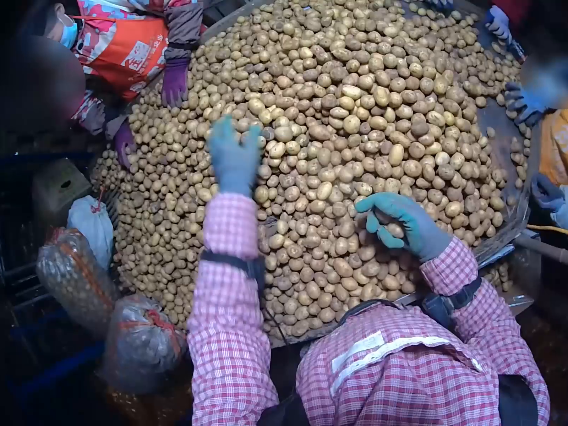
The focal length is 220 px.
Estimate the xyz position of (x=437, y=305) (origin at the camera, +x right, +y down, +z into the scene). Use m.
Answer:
(0.251, 0.151, 0.271)

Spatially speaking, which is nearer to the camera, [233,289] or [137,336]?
[233,289]

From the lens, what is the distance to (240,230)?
335mm

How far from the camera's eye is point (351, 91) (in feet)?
1.269

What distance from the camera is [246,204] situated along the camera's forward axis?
0.348 metres

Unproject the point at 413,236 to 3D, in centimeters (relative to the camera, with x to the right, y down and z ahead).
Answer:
(20.4, 3.7, 30.2)

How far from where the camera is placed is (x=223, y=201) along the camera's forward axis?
1.106 ft

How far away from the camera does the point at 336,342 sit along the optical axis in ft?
0.828

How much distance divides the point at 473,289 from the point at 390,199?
218 millimetres

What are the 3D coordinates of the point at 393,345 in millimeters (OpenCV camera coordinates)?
(102, 125, 160)

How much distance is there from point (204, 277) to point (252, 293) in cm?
8.1

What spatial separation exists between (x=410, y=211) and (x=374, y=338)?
19.7 centimetres

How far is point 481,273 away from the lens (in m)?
0.459

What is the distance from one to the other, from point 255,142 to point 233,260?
215 millimetres

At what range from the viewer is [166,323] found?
0.565 meters

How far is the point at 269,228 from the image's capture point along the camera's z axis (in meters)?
0.548

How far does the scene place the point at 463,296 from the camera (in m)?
0.245

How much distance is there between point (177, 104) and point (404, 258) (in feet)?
2.426

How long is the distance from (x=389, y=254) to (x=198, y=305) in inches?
14.92
